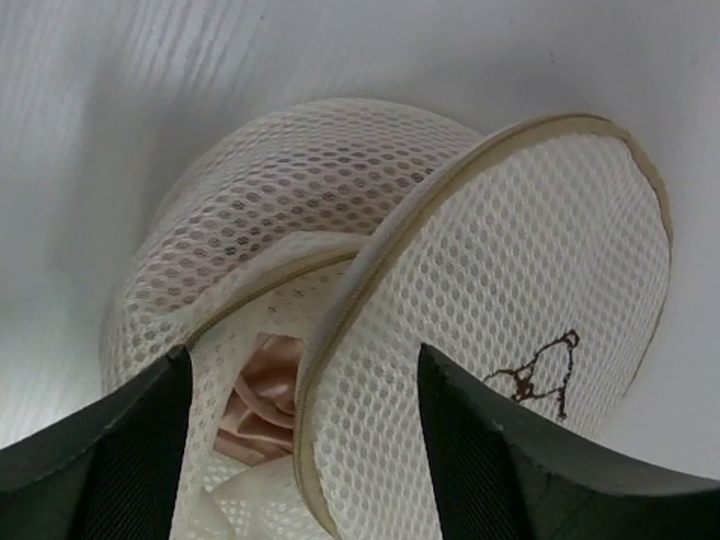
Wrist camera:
> Depth reading at the spot at pixel (652, 487)? (Unit: inches) Number only.
2.6
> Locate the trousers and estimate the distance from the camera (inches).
not in frame
> Depth estimate for the spot at pixel (195, 42), please. (Unit: inches) Number only.
8.2
